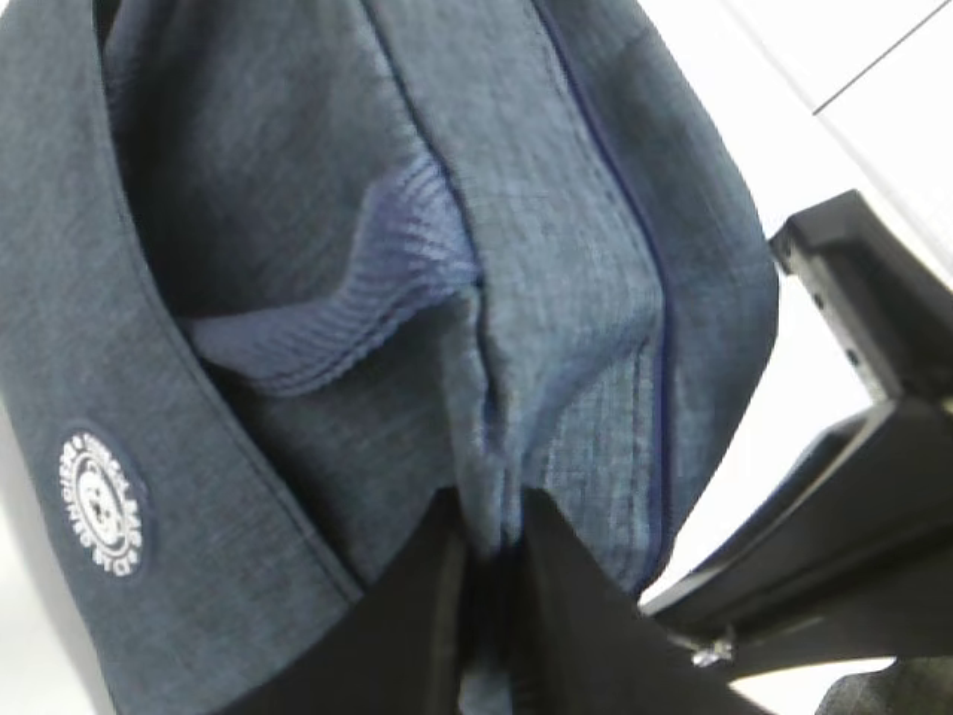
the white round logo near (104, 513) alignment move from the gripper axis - 8.7 centimeters left; 2.2 centimeters down
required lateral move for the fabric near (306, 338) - left
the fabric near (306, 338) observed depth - 11.4 centimeters
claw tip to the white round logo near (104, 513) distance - 9.9 centimeters
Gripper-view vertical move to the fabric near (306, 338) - up
